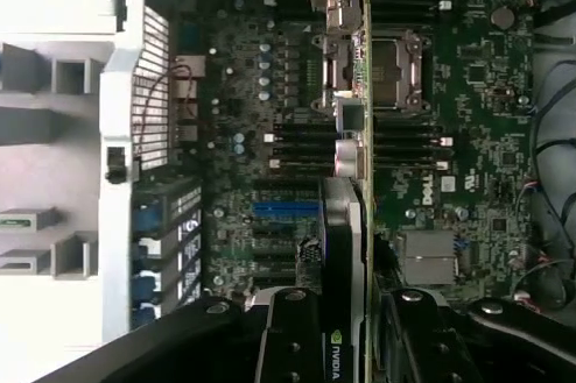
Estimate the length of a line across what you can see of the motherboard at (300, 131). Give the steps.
Real span ≈ 30.0 cm
Edge pixels: (177, 131), (527, 132)
Apparent span = √((527 − 177)² + (132 − 131)²) = 350 px
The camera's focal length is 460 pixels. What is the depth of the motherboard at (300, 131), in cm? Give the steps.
Depth = focal length × real span ÷ apparent span = 460 × 30.0 ÷ 350 = 39.4 cm
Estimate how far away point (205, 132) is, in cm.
38.8
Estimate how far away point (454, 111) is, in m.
0.400
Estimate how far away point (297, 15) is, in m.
0.393
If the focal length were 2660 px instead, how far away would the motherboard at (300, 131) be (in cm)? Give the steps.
Depth = focal length × real span ÷ apparent span = 2660 × 30.0 ÷ 350 = 228.0 cm
